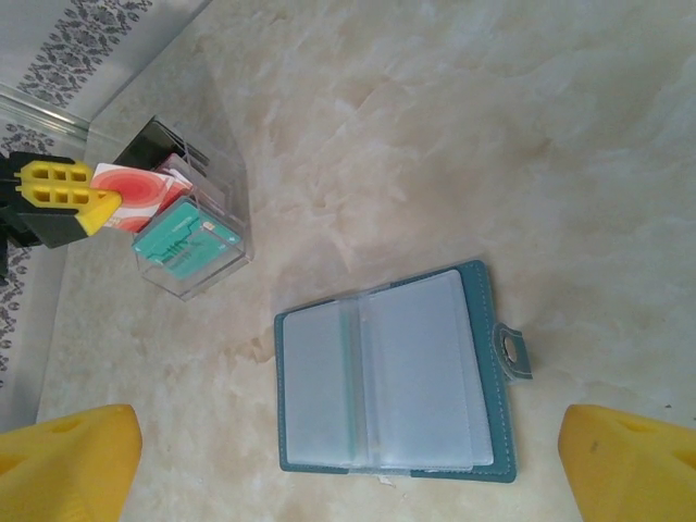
If the teal credit card is the reference, is the card holder seen at (393, 375) closer to the camera or farther away?
Closer
In the picture, would the card holder seen at (393, 375) be moved right or left to get to the teal credit card?
Left
Given the card holder seen at (393, 375), is the teal credit card down or up from it in the picture?
Up
Is the card holder seen at (393, 375) less than 2.4 inches in width? (Y/N)
N
